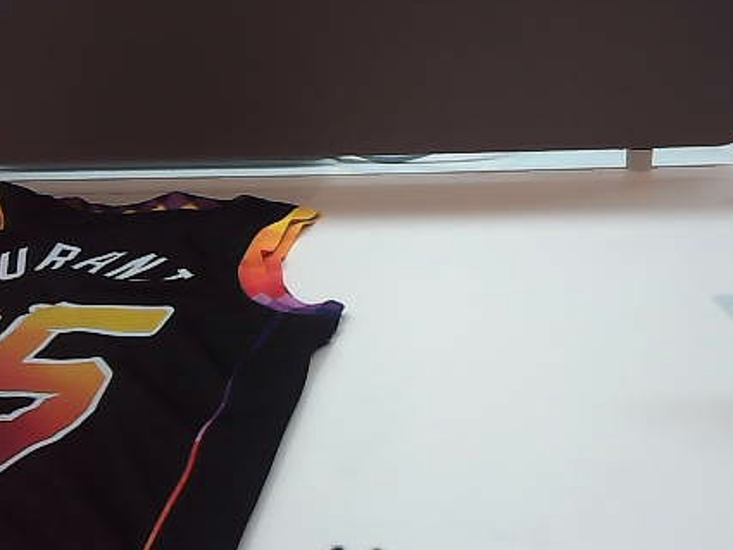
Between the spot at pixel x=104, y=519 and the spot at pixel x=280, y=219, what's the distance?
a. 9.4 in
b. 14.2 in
b.
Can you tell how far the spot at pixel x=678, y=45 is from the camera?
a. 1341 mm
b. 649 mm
b.
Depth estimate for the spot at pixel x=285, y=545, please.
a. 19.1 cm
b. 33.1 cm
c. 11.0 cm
b.
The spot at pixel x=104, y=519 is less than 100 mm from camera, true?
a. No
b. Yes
a.
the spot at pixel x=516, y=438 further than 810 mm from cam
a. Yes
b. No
b.
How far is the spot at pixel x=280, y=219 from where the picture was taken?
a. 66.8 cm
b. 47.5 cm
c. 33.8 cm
a.
